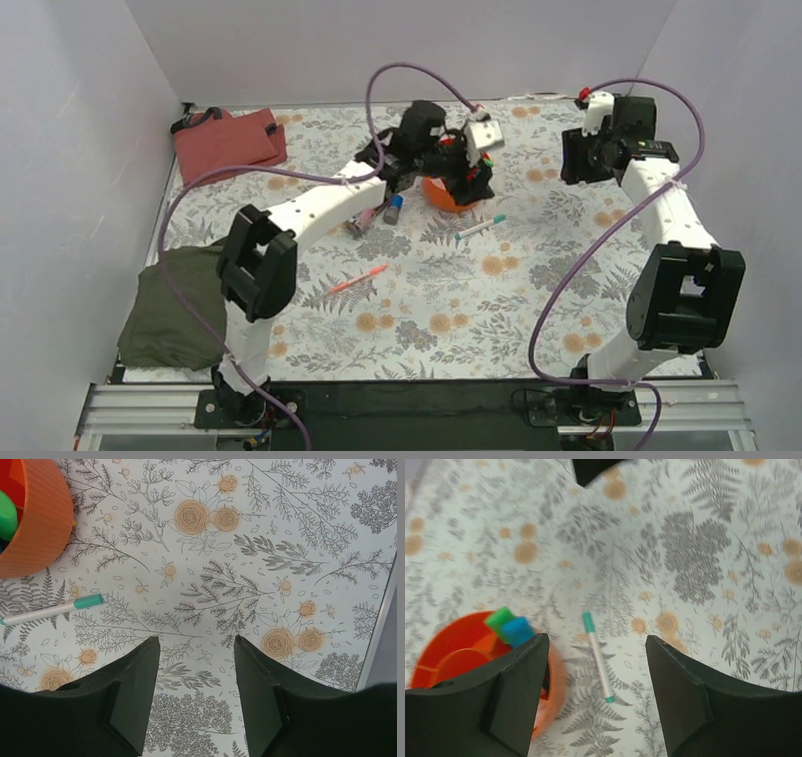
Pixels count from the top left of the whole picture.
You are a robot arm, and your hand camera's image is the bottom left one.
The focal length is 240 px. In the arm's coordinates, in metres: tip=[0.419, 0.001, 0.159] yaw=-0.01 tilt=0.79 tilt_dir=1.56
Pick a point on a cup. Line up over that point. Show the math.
Cup: at (31, 527)
Going straight down, the gripper lands at: (198, 616)
Gap right in the image ~ -0.144 m
Gap up in the image ~ 0.085 m
Image right, in the arm's axes = (cos(yaw), sin(yaw)) = (cos(-0.01), sin(-0.01)) = (1.000, -0.010)
Image up, in the arm's axes = (-sin(yaw), cos(yaw)) = (0.010, 1.000)
Move = gap right * image right + gap up * image up = -0.144 * (1.000, -0.010) + 0.085 * (0.010, 1.000) = (-0.143, 0.086) m
Target = tip + move = (0.419, 0.001) + (-0.143, 0.086) = (0.276, 0.087) m
Distance to move = sqrt((-0.143)**2 + 0.086**2) = 0.167 m
Lined up before the move (within 0.02 m)? 0.167 >= 0.02, so no
